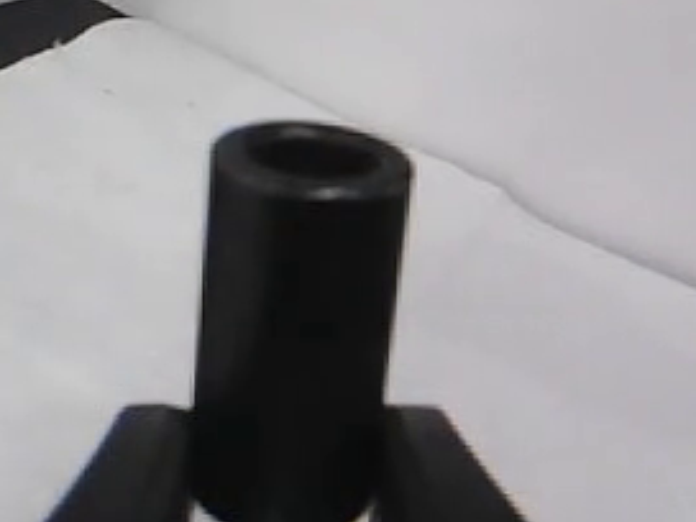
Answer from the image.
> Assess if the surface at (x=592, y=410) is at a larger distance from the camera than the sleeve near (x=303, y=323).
yes
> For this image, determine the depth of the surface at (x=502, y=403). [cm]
About 61.1cm from the camera.
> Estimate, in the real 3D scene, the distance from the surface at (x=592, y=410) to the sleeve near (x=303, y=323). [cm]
Around 54.4cm, point to point.
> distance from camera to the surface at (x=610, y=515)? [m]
Looks like 0.565m.
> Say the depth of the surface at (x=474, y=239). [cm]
Depth: 75.1cm.
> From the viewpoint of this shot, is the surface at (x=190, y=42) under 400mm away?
no
